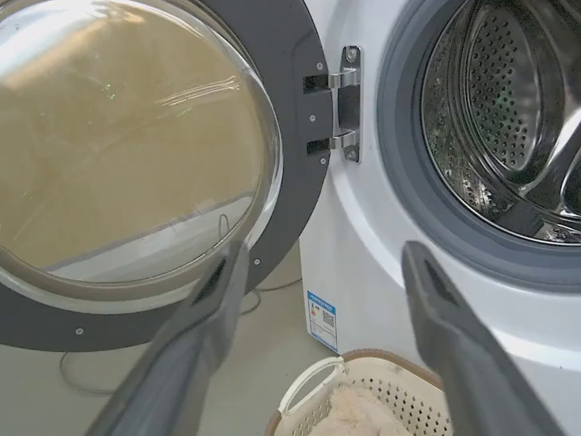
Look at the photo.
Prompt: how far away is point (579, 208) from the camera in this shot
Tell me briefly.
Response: 26.0in or so.

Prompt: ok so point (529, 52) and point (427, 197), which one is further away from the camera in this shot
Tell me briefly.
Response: Point (529, 52).

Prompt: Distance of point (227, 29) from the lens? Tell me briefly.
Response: It's about 14.6in away.

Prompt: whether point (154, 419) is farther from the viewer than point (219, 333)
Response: nope

